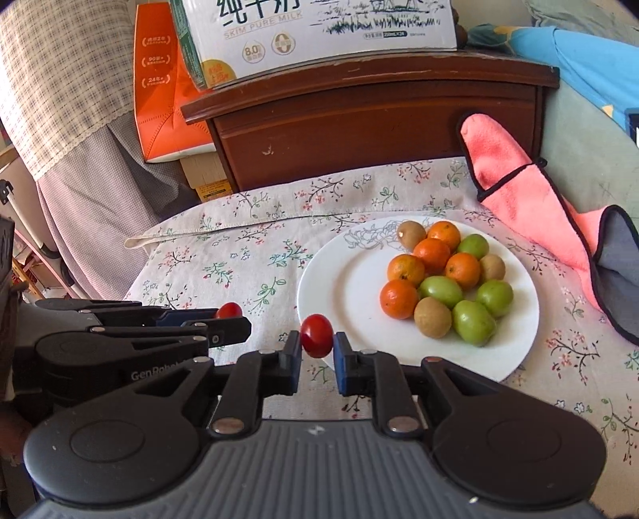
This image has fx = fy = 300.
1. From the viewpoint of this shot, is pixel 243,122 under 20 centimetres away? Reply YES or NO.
NO.
